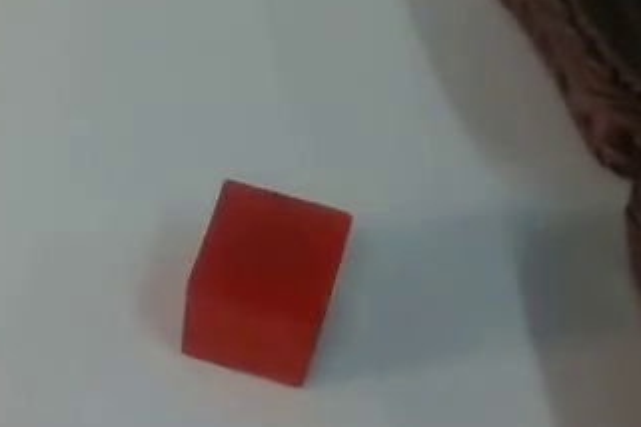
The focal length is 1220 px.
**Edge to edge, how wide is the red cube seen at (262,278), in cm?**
4.8

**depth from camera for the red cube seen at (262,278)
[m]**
0.427

